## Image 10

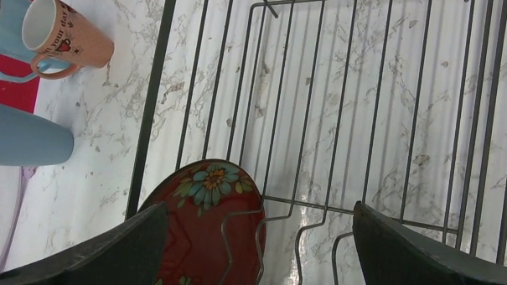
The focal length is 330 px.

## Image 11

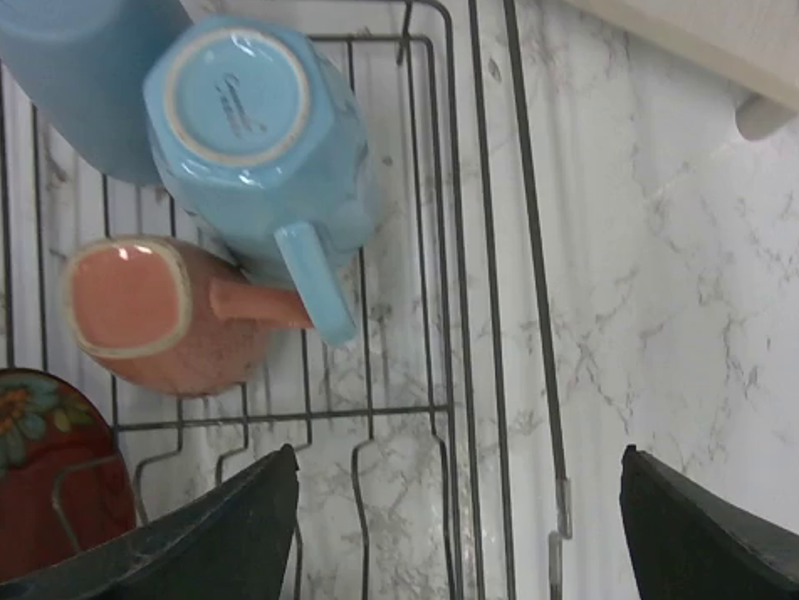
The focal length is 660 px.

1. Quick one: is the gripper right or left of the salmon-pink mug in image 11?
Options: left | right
right
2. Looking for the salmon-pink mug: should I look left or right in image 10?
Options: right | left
left
